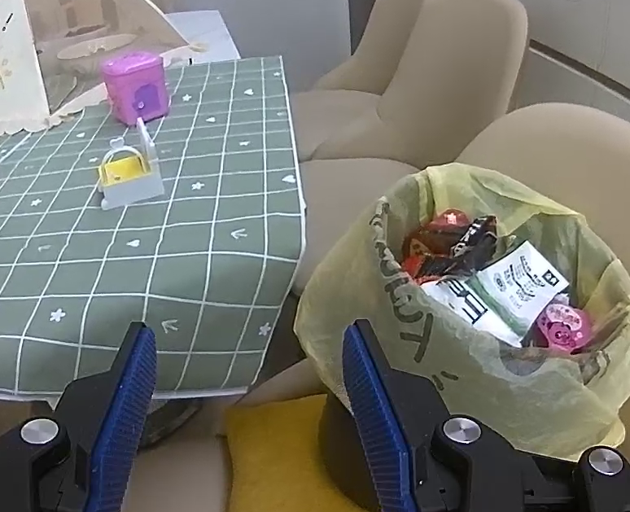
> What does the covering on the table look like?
The table has a green cloth with a white grid and small white shapes.
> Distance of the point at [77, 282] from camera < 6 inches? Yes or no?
no
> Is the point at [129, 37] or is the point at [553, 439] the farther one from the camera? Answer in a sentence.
Between the point at [129, 37] and the point at [553, 439], the one lying at greater depth is the point at [129, 37].
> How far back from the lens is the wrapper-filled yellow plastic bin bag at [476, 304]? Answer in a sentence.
The wrapper-filled yellow plastic bin bag at [476, 304] appears at a camera distance of 12.0 inches.
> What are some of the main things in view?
A table, chairs, a lined bin, a pink container and gripper fingers
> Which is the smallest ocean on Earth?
The Arctic Ocean
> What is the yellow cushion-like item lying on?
A beige chair seat
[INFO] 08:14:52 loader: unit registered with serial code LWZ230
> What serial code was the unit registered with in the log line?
The unit was registered with serial code LWZ230.
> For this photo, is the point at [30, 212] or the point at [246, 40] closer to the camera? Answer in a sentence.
The point at [30, 212] and the point at [246, 40] differ in depth, and the closer of them is the point at [30, 212].
